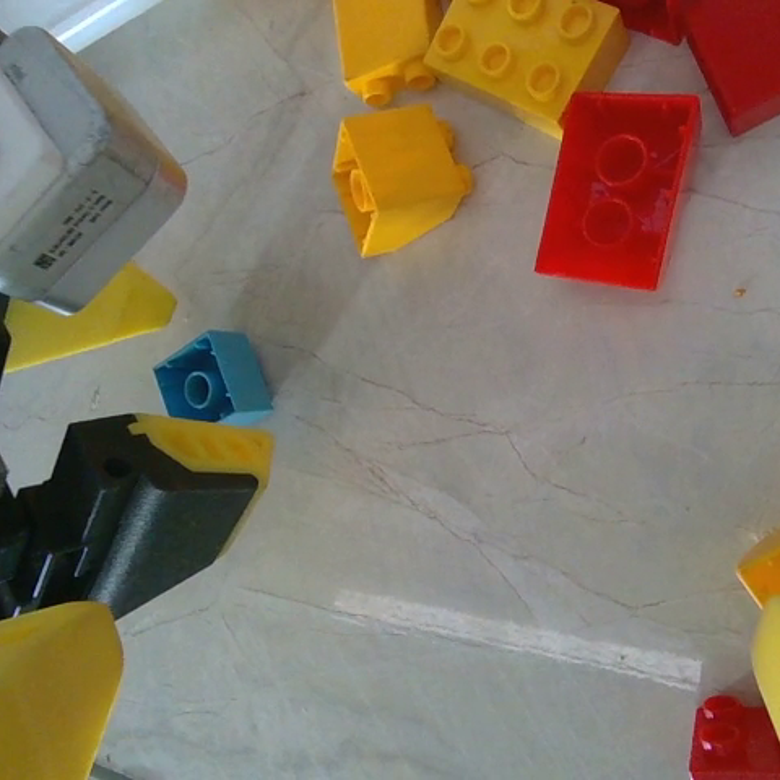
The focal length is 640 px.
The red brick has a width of 32 millimeters.
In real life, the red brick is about 48 millimeters long.
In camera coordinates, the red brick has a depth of 162 millimeters.
